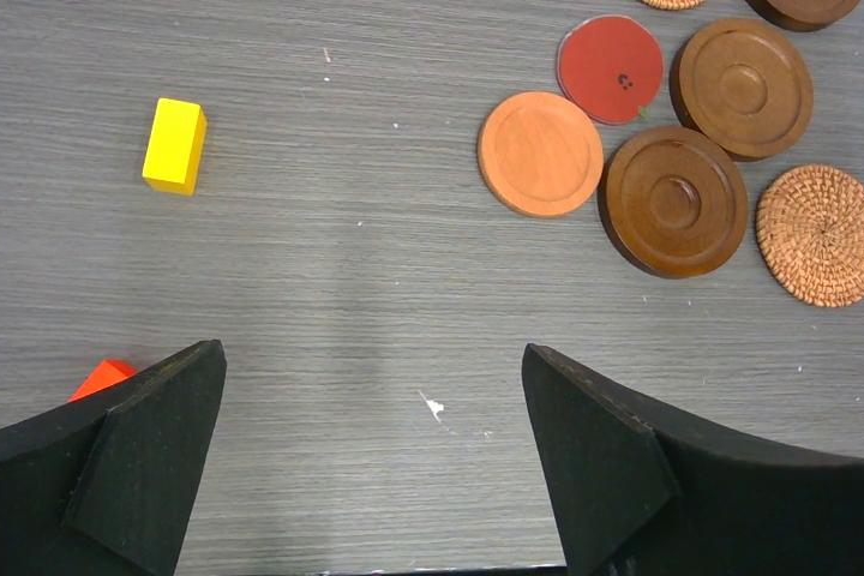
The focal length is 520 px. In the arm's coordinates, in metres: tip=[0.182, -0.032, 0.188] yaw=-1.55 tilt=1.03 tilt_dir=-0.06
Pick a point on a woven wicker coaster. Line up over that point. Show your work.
Woven wicker coaster: pixel (821, 225)
Where the gripper would land: (338, 361)
Gap right in the picture: about 0.354 m
Gap up in the picture: about 0.101 m
Picture right, in the arm's axes = (cos(yaw), sin(yaw)) = (cos(-1.55), sin(-1.55)) = (0.021, -1.000)
Picture up, in the arm's axes = (-sin(yaw), cos(yaw)) = (1.000, 0.021)
Move = gap right * picture right + gap up * picture up = 0.354 * (0.021, -1.000) + 0.101 * (1.000, 0.021) = (0.108, -0.352) m
New position = tip + move = (0.182, -0.032) + (0.108, -0.352) = (0.290, -0.384) m
Length of the move = sqrt(0.108^2 + (-0.352)^2) = 0.368 m
Lined up before the move (within 0.02 m)? 0.368 >= 0.02, so no
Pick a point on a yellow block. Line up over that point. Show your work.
Yellow block: pixel (174, 143)
Where the gripper would land: (338, 361)
Gap right in the picture: about -0.100 m
Gap up in the picture: about 0.127 m
Picture right, in the arm's axes = (cos(yaw), sin(yaw)) = (cos(-1.55), sin(-1.55)) = (0.021, -1.000)
Picture up, in the arm's axes = (-sin(yaw), cos(yaw)) = (1.000, 0.021)
Move = gap right * picture right + gap up * picture up = -0.100 * (0.021, -1.000) + 0.127 * (1.000, 0.021) = (0.125, 0.103) m
New position = tip + move = (0.182, -0.032) + (0.125, 0.103) = (0.307, 0.071) m
Length of the move = sqrt(0.125^2 + 0.103^2) = 0.162 m
Lined up before the move (within 0.02 m)? 0.162 >= 0.02, so no
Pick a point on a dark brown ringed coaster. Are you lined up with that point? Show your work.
Dark brown ringed coaster: pixel (672, 203)
Where the gripper would land: (338, 361)
Gap right in the picture: about 0.234 m
Gap up in the picture: about 0.111 m
Picture right, in the arm's axes = (cos(yaw), sin(yaw)) = (cos(-1.55), sin(-1.55)) = (0.021, -1.000)
Picture up, in the arm's axes = (-sin(yaw), cos(yaw)) = (1.000, 0.021)
Move = gap right * picture right + gap up * picture up = 0.234 * (0.021, -1.000) + 0.111 * (1.000, 0.021) = (0.116, -0.232) m
New position = tip + move = (0.182, -0.032) + (0.116, -0.232) = (0.298, -0.264) m
Length of the move = sqrt(0.116^2 + (-0.232)^2) = 0.259 m
Lined up (within 0.02 m)? 0.259 >= 0.02, so no
